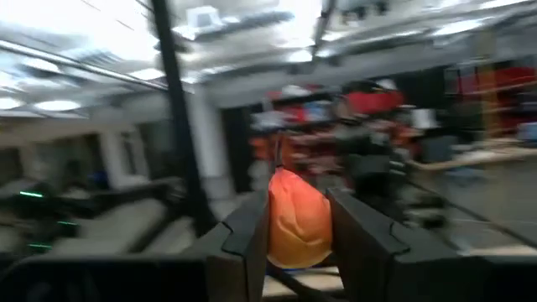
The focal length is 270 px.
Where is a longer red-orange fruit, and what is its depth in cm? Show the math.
Position in the image: (300, 216)
Edges: (299, 268), (300, 178)
Size in the image = √((300 − 299)² + (268 − 178)²) = 90 px
Actual size ≈ 3.4 cm
Distance from the camera = focal length × actual size / size in the image = 270 × 3.4 / 90 = 10.2 cm
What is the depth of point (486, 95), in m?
4.192
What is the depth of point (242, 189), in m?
4.721
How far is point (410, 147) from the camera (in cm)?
207.6
